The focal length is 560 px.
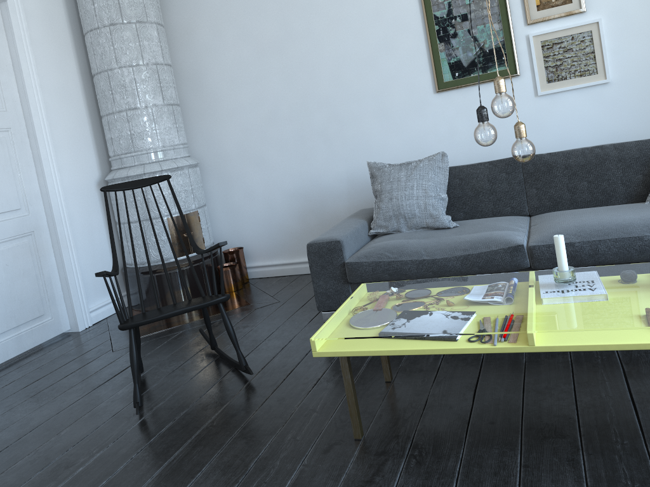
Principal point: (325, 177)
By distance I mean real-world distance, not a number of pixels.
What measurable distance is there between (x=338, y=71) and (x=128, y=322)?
2.40 m

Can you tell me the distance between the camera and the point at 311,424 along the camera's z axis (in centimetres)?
210

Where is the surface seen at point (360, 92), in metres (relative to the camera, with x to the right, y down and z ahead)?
(0.26, -0.62, 4.12)

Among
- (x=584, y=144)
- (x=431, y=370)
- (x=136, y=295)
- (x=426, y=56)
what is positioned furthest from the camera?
(x=136, y=295)

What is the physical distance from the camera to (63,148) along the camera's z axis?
4108mm

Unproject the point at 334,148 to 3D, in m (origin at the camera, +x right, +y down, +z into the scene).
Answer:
(0.07, -0.22, 4.26)

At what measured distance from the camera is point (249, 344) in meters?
3.10

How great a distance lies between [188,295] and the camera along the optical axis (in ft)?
9.82

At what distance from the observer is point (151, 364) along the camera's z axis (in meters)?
3.06

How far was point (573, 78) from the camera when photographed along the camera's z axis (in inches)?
142

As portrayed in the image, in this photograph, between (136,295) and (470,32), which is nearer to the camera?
(470,32)

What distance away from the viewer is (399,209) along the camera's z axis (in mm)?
3384

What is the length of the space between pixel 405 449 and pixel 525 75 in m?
2.67

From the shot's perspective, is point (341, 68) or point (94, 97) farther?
point (94, 97)

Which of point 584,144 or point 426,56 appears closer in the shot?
point 584,144

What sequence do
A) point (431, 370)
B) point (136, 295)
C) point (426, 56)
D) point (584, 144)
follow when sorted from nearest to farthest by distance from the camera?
point (431, 370) < point (584, 144) < point (426, 56) < point (136, 295)

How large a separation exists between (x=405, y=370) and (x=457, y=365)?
0.22 m

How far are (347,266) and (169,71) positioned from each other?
228 cm

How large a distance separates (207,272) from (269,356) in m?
1.60

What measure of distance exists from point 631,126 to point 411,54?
150cm

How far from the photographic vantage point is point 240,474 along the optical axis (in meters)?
1.87

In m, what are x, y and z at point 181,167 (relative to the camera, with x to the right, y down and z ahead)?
(-1.09, -0.07, 4.25)

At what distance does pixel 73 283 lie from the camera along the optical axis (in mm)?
3985
